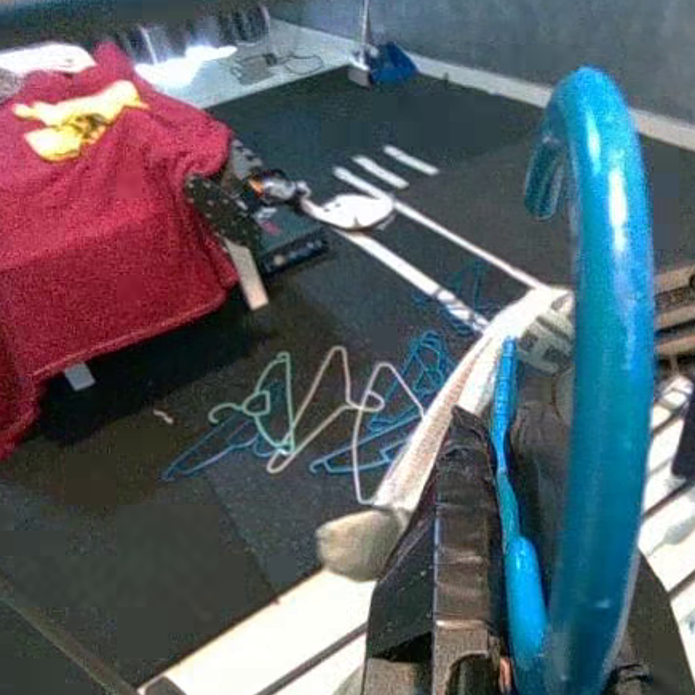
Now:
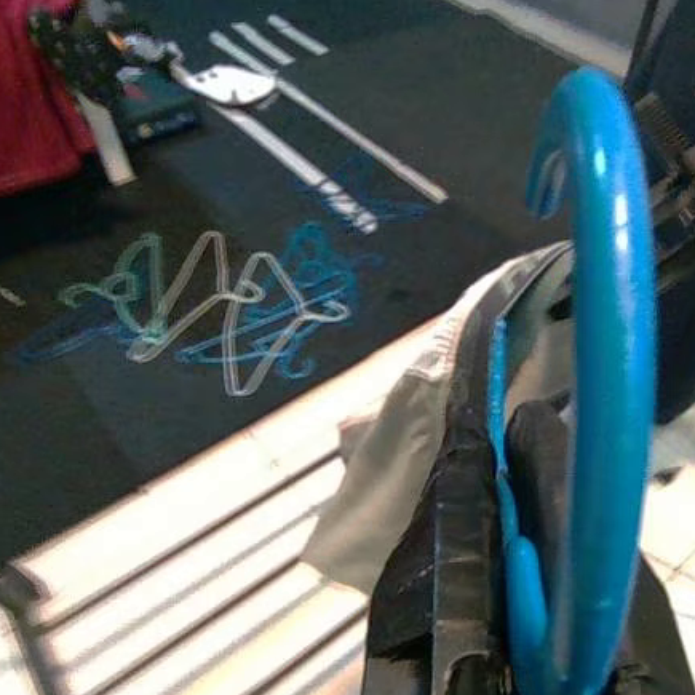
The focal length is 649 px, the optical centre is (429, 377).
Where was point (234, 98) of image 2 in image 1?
[356, 223]
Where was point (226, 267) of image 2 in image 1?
[350, 379]
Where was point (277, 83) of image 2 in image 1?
[393, 205]
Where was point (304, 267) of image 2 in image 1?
[423, 374]
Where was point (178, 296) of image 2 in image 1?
[307, 409]
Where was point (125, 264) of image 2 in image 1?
[264, 382]
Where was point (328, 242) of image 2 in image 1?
[445, 348]
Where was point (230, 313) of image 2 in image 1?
[357, 423]
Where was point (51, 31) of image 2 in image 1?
[203, 190]
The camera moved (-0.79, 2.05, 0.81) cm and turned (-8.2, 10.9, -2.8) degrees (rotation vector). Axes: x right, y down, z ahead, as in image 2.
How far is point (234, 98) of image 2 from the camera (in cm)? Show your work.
Same point in image 1: (356, 223)
Lens distortion: small
With the camera's turn undone = (356, 223) rotated by (8.2, -10.9, 2.8) degrees = (231, 105)
Disparity in y = 105 − 98 = 7 px, too small to triangulate
Depth ≈ 168.0 cm
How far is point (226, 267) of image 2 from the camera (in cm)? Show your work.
Same point in image 1: (350, 379)
Lens distortion: small
With the camera's turn undone = (350, 379) rotated by (8.2, -10.9, 2.8) degrees = (221, 276)
Disparity in y = 276 − 267 = 9 px, too small to triangulate
Depth ≈ 130.8 cm
